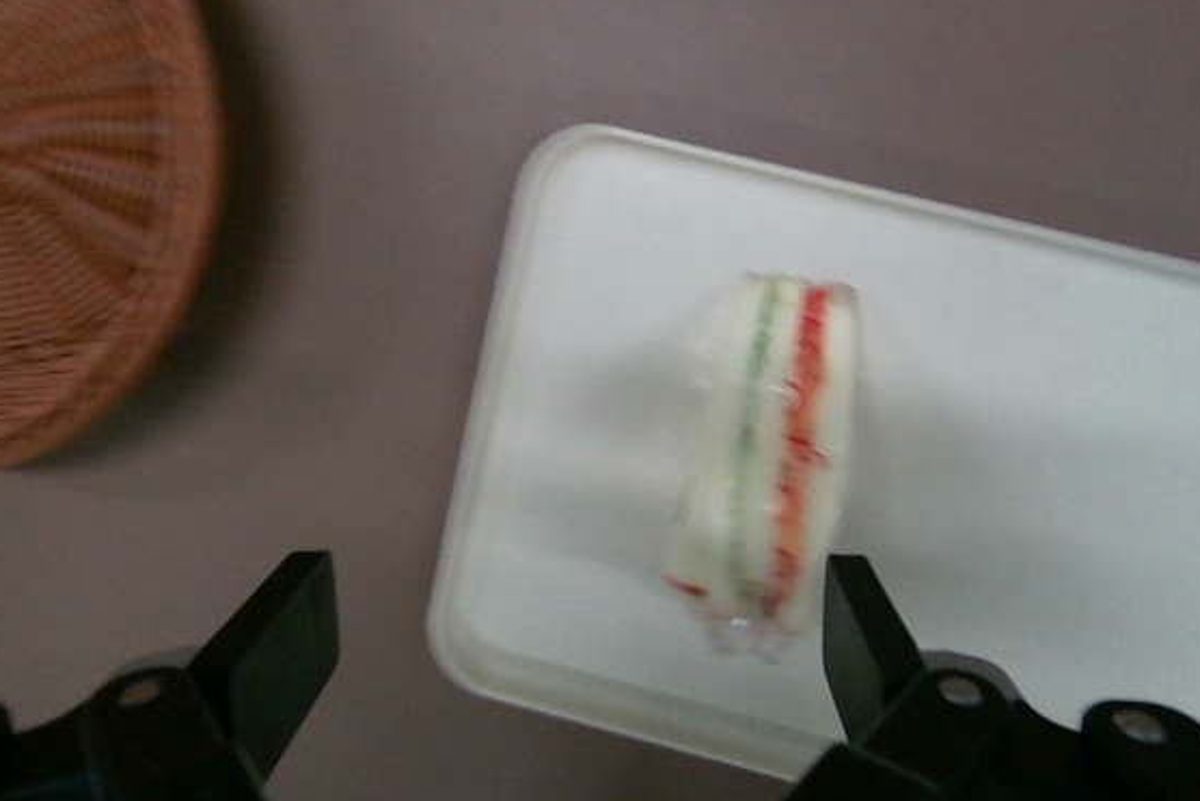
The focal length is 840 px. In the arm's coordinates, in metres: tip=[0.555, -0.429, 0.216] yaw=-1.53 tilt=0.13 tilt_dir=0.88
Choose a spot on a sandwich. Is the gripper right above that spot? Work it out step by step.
Sandwich: at (771, 463)
Going straight down, the gripper lands at: (666, 377)
Offset right in the image: about 0.044 m
Offset up in the image: about -0.031 m
Image right, in the arm's axes = (cos(yaw), sin(yaw)) = (cos(-1.53), sin(-1.53)) = (0.041, -0.999)
Image up, in the arm's axes = (-sin(yaw), cos(yaw)) = (0.999, 0.041)
Move = offset right * image right + offset up * image up = 0.044 * (0.041, -0.999) + (-0.031) * (0.999, 0.041) = (-0.029, -0.045) m
Goal = tip + move = (0.555, -0.429) + (-0.029, -0.045) = (0.526, -0.474) m
Distance to move = sqrt((-0.029)^2 + (-0.045)^2) = 0.054 m
Lined up (within 0.02 m)? 0.054 >= 0.02, so no
